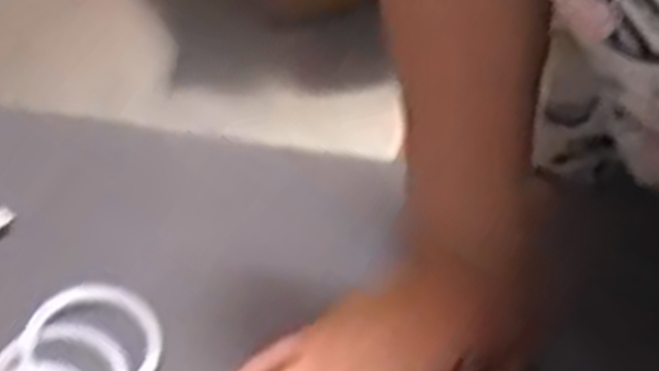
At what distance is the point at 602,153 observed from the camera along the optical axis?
568 mm

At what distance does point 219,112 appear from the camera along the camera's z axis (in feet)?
5.293

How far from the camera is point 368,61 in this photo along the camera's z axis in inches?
64.89

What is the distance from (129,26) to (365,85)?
0.324 meters

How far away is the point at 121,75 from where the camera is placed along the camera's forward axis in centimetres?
158.5

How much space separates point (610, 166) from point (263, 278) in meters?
0.166

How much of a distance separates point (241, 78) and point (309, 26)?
0.374 ft

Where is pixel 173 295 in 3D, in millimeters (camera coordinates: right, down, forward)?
(-70, 49, 549)

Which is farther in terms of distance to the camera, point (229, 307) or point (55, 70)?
point (55, 70)

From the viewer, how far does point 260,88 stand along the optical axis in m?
1.621

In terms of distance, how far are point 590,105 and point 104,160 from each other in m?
0.219

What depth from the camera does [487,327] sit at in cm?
46.9

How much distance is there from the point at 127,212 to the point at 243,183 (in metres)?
0.055

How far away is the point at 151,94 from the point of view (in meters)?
1.591

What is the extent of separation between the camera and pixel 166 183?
0.569 metres

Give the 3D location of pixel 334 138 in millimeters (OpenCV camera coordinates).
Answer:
(6, -63, 1647)

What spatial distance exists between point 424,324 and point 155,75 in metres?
1.178

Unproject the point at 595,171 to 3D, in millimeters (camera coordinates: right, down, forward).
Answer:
(120, -7, 579)

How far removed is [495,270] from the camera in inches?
18.70
